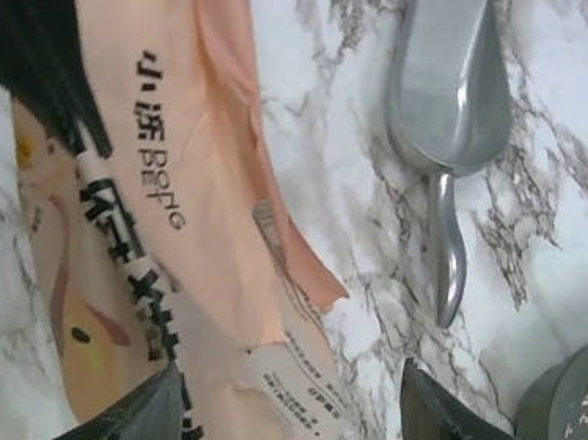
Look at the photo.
Where's the silver metal scoop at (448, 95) relative to the claw, left or right?
Answer:
right
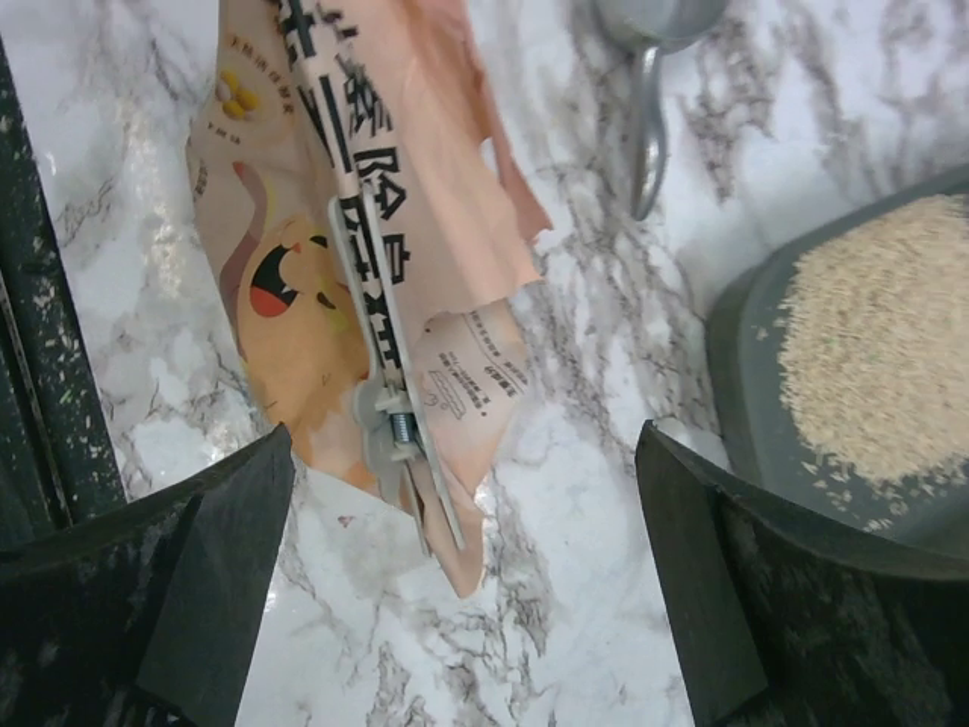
Where's the silver metal scoop relative to the claw, left or right?
Answer:
right
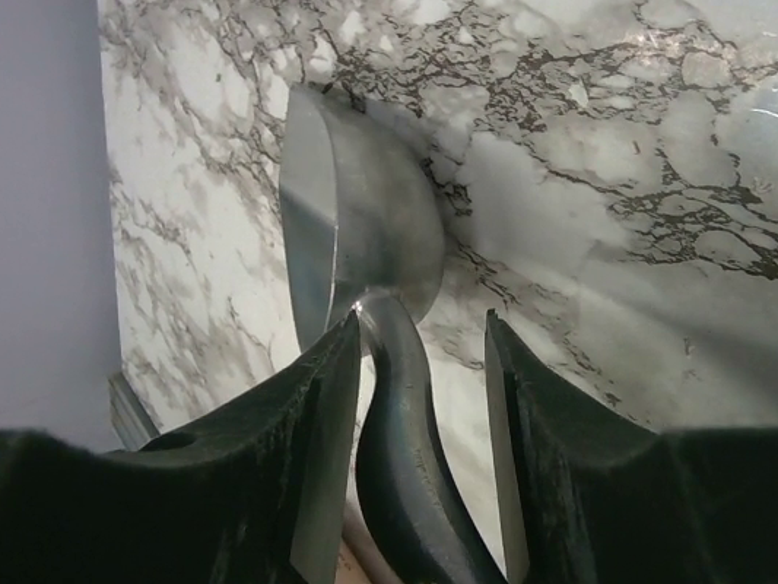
Where's the silver metal scoop at (362, 228) relative to the claw, left or right?
Answer:
left
